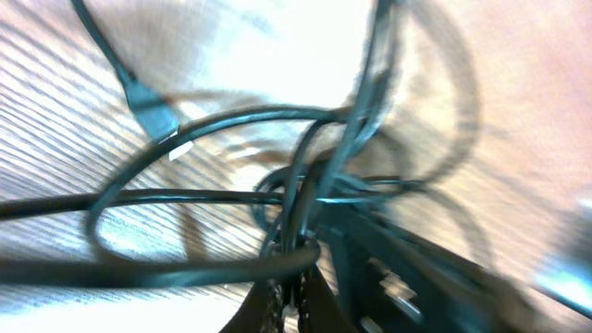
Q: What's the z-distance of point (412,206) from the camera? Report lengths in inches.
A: Around 9.2 inches
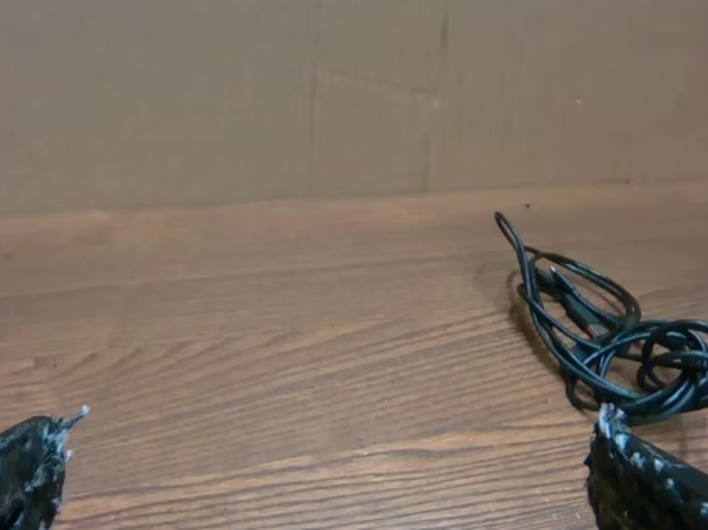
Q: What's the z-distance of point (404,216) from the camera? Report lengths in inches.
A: Around 24.1 inches
